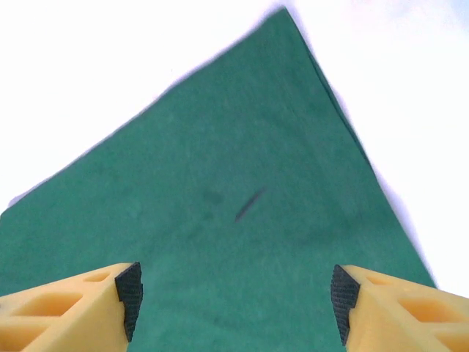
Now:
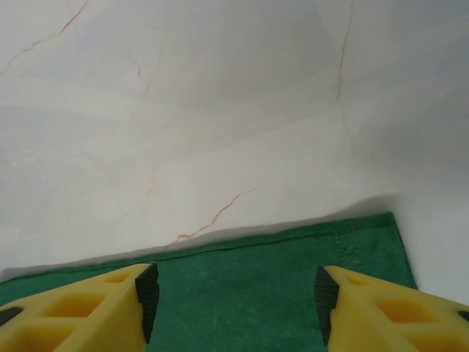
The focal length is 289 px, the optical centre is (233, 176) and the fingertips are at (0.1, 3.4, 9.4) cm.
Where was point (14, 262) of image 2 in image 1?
[13, 184]
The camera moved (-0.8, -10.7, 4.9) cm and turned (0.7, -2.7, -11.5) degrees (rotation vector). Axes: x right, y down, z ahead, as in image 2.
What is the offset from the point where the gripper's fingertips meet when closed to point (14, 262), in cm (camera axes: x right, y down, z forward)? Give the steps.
Match in image 1: (13, 184)
Lens distortion: small
Corrected for the turn = (13, 184) rotated by (-0.7, 2.7, 11.5) degrees = (36, 146)
Shift in y = 146 - 262 = -116 px
Pixels from centre = 146 - 176 = -30 px
Depth = (focal length · move down - pixels from centre · move ahead) / shift = (289 · (-10.7) - (-30) · 4.9) / (-116) = (-3092.3 - (-147)) / (-116) = -2945.3 / (-116) = 25.4 cm
Right of the camera ≈ -19.5 cm
Down from the camera ≈ 7.6 cm
From the fingertips = (right, down, depth) - fingertips = (-19.5, 7.6, 25.4) - (0.1, 3.4, 9.4) = (-19.6, 4.2, 16.0) cm
If I closed now, would that point be between the fingertips? no
